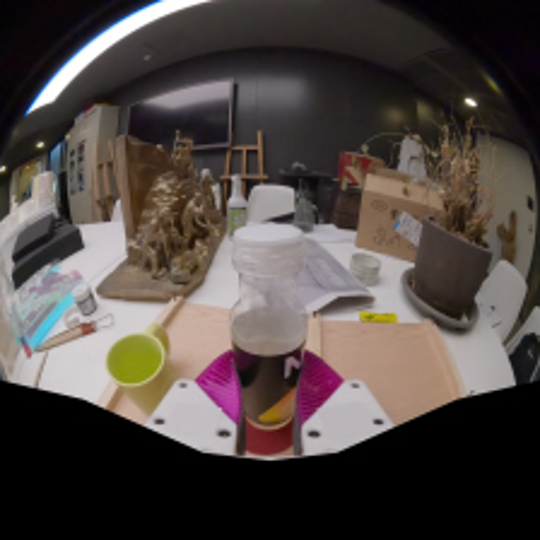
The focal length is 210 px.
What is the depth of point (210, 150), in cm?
208.5
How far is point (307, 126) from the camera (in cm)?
189.2
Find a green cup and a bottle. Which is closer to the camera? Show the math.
Green cup: at (138, 365), depth ~ 21.6 cm
Bottle: at (268, 319), depth ~ 9.7 cm
Comparison: 9.7 < 21.6
Closer to the camera: bottle
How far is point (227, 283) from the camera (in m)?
0.500
